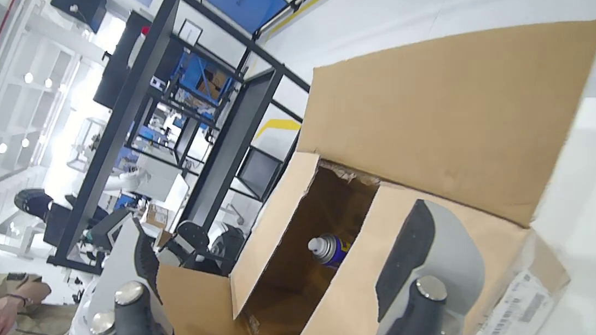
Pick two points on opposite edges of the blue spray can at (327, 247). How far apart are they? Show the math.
Actual size ≈ 3.8 cm
Endpoints: (319, 261), (335, 235)
Size in pixels = √((335 - 319)² + (261 - 235)²) = 31 px
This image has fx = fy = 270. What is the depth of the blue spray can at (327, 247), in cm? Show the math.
Depth = focal length × actual size / size in pixels = 270 × 3.8 / 31 = 33.1 cm
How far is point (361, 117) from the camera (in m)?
0.28
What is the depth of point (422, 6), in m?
1.54
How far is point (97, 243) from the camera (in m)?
0.39
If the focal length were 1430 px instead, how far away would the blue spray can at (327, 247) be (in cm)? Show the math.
Depth = focal length × actual size / size in pixels = 1430 × 3.8 / 31 = 175.3 cm
